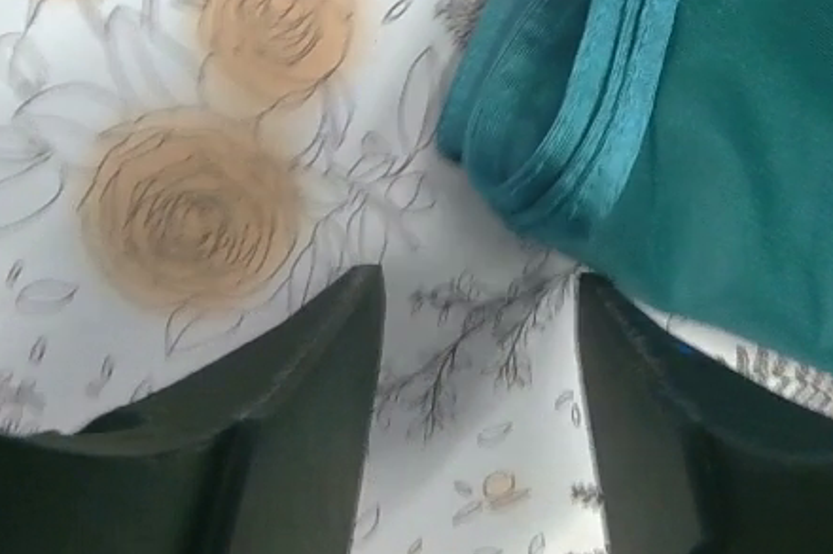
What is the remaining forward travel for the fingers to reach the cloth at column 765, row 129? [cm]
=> 2.0 centimetres.
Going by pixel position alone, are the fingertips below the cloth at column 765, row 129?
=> Yes.
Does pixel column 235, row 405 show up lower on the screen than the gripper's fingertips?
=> Yes.
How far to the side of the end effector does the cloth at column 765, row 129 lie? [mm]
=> It's 56 millimetres right.
